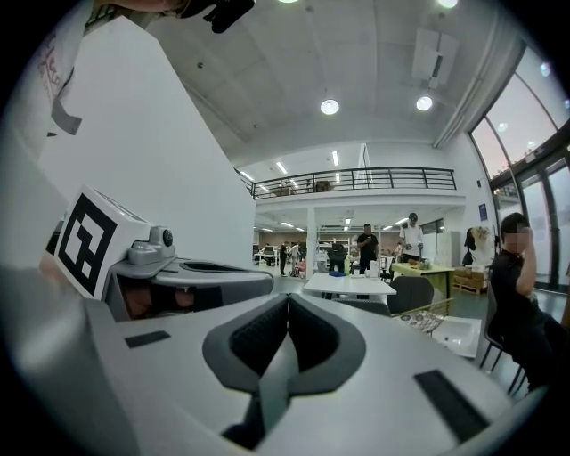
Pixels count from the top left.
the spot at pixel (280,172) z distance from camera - 7.24m
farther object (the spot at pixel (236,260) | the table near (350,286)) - The spot at pixel (236,260)
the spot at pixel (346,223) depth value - 5.82m
